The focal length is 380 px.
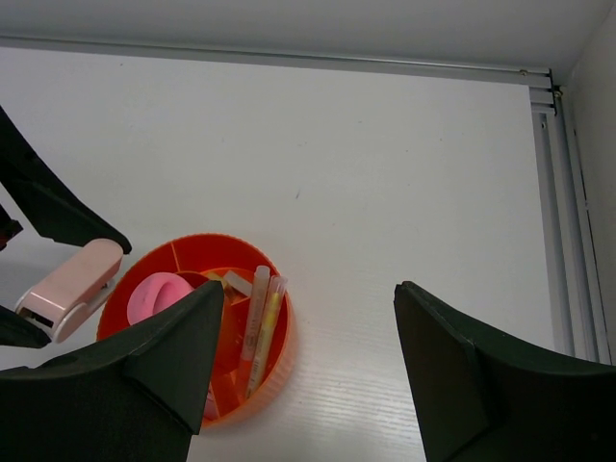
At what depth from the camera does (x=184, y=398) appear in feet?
0.341

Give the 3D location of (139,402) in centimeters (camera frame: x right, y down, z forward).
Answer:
(-3.6, 3.4, 7.7)

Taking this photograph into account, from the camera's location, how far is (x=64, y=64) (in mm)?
583

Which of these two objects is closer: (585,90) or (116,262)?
(116,262)

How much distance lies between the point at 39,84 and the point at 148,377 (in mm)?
667

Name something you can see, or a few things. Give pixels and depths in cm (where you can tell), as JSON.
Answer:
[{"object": "cup", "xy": [286, 332], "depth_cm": 27.8}, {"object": "metal rail", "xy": [569, 192], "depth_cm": 44.4}, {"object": "stapler", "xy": [67, 290], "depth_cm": 21.0}, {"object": "clear pink stick", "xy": [252, 307]}, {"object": "thin yellow stick", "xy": [269, 321], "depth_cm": 28.9}]

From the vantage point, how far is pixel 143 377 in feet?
0.260

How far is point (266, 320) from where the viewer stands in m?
0.289

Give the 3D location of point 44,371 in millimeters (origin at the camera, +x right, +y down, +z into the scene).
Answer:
(-47, 24, 65)

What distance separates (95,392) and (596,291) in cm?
46.8

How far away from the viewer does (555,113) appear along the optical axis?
1.626ft

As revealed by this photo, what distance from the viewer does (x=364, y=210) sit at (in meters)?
0.428

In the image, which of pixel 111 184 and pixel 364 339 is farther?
pixel 111 184

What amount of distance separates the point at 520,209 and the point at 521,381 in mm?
406

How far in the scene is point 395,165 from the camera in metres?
0.453

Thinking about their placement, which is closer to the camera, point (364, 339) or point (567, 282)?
point (364, 339)

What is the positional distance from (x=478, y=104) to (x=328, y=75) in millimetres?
205

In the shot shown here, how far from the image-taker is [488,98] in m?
0.491
